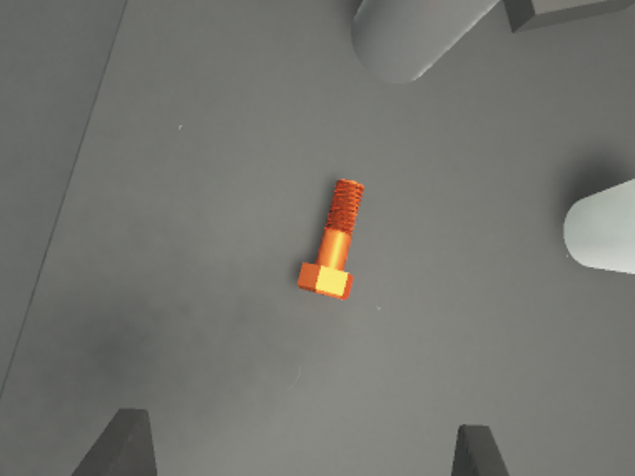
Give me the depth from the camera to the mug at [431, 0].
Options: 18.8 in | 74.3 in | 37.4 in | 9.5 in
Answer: 9.5 in
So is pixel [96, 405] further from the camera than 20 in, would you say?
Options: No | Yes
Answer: No
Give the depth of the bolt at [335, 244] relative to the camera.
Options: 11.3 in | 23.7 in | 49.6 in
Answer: 11.3 in
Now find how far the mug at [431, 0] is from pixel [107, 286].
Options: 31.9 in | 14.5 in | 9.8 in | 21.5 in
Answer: 9.8 in
